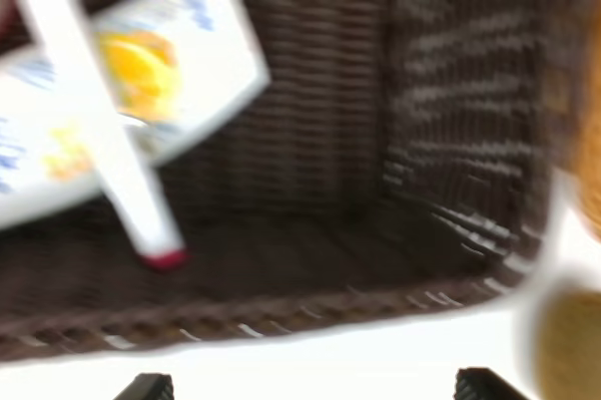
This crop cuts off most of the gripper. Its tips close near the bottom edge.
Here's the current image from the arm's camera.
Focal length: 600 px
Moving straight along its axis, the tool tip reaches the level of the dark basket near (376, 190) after 6in.
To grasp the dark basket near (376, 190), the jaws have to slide right.
